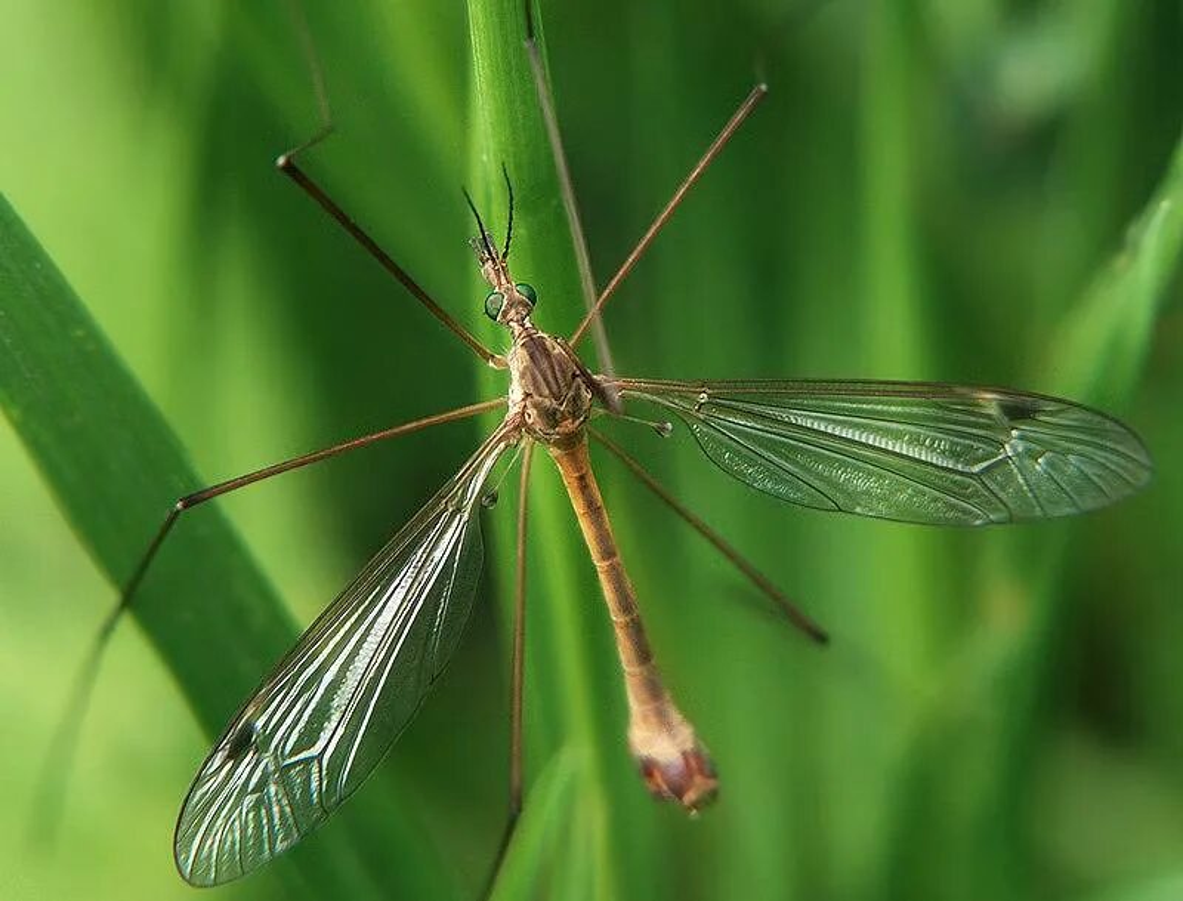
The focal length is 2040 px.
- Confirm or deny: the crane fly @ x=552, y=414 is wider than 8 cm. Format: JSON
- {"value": false}
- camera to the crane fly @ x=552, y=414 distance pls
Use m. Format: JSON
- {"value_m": 0.07}
